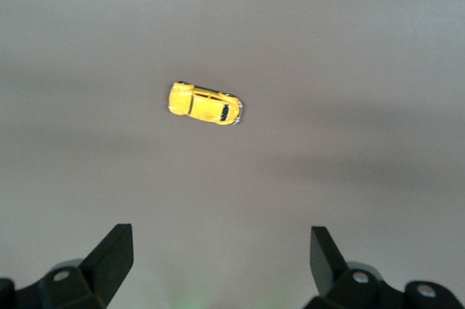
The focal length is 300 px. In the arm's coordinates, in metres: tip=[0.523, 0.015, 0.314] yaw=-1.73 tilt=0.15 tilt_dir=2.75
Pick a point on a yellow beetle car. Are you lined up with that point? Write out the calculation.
Yellow beetle car: at (201, 103)
Going straight down, the gripper lands at: (242, 108)
Error right in the image ≈ -0.057 m
Error up in the image ≈ 0.013 m
Image right, in the arm's axes = (cos(yaw), sin(yaw)) = (cos(-1.73), sin(-1.73)) = (-0.159, -0.987)
Image up, in the arm's axes = (-sin(yaw), cos(yaw)) = (0.987, -0.159)
Move = error right · image right + error up · image up = -0.057 · (-0.159, -0.987) + 0.013 · (0.987, -0.159) = (0.022, 0.054) m
Goal = tip + move = (0.523, 0.015) + (0.022, 0.054) = (0.545, 0.069) m
Length of the move = √(0.022² + 0.054²) = 0.058 m
Lined up (within 0.02 m)? 0.058 ≥ 0.02, so no
